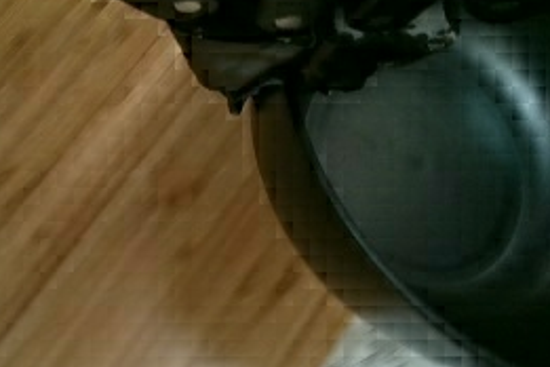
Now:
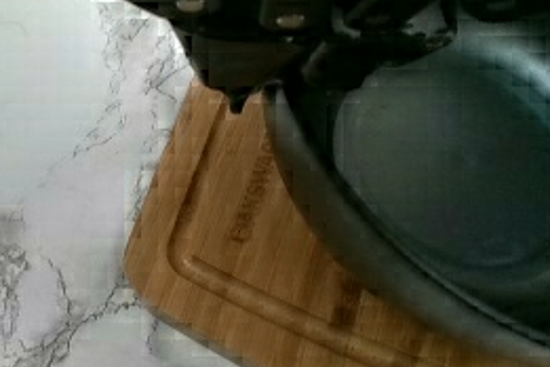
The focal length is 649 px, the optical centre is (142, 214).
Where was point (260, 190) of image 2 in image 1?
out of view
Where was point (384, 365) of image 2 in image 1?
out of view
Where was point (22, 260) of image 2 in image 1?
out of view
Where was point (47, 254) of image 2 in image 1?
out of view
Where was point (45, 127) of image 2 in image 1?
out of view
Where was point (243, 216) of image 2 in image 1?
out of view
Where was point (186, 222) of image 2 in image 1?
out of view
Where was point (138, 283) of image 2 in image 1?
out of view
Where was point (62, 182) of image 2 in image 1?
out of view
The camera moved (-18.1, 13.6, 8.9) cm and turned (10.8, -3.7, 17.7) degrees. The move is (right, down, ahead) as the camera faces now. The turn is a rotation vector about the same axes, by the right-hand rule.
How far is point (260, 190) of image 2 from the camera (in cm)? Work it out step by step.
In image 1: out of view, so can't triangulate
Depth: about 24.7 cm
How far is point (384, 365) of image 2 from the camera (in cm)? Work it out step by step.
In image 1: out of view, so can't triangulate
Depth: about 21.6 cm
